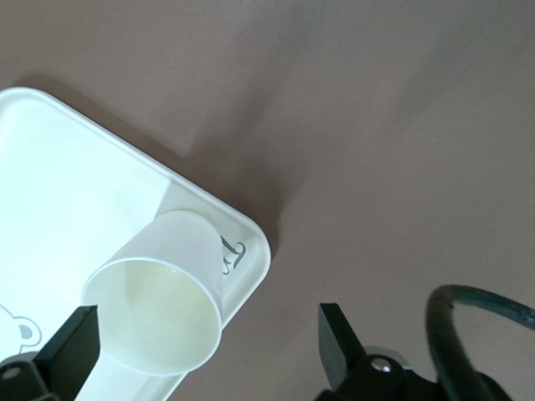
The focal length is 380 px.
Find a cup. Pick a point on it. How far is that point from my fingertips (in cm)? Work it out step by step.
Where the fingertips would meet: at (208, 310), depth ≈ 16.4 cm
Cup: at (171, 338), depth ≈ 21.6 cm
Ahead = object depth − fingertip depth = 21.6 − 16.4 = 5.2 cm
Right of the fingertips ≈ -2.5 cm
Down from the fingertips ≈ 3.5 cm
Straight-line distance = √(ahead² + right² + down²) = √(5.2² + (-2.5)² + 3.5²) = 6.7 cm
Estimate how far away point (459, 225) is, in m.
0.253
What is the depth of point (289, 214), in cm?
26.3
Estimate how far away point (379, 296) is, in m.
0.276
